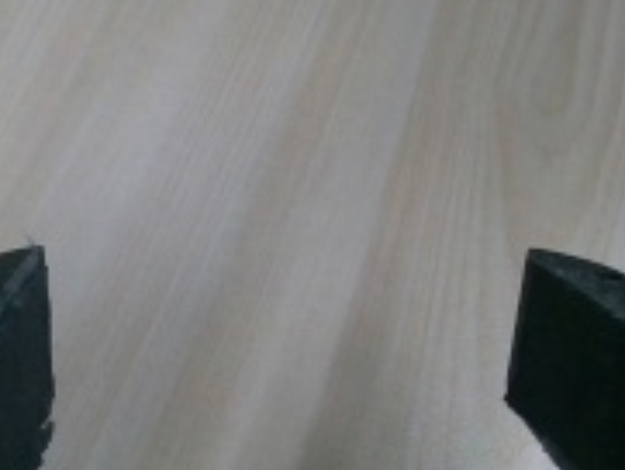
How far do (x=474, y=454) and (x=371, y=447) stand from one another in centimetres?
2.1

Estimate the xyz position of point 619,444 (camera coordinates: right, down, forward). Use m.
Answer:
(0.033, 0.023, 0.087)

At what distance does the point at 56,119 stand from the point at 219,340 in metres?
0.080

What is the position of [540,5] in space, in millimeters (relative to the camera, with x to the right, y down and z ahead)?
(65, -67, 229)

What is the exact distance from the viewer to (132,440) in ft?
0.500

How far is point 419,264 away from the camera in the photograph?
7.06 inches

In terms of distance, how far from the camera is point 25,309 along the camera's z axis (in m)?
0.087

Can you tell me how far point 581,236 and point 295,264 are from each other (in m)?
0.068

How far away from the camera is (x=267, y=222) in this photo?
0.602 feet

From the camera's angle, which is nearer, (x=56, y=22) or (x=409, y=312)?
(x=409, y=312)

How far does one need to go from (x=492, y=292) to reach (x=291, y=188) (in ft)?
0.176

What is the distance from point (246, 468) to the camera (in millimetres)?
151

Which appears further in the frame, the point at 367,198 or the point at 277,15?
the point at 277,15

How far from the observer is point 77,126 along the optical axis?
0.197 meters

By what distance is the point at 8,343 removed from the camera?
0.266ft

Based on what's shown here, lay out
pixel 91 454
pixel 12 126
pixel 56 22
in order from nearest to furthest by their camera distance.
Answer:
1. pixel 91 454
2. pixel 12 126
3. pixel 56 22

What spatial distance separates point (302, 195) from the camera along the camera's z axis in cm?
18.8

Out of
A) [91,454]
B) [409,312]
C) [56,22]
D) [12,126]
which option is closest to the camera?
[91,454]

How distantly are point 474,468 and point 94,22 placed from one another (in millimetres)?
160

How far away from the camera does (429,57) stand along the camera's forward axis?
21.6cm

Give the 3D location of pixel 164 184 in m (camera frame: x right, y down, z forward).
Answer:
(-0.038, -0.013, 0.188)

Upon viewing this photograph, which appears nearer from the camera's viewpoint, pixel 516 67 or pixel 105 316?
pixel 105 316

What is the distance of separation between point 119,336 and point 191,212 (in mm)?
37
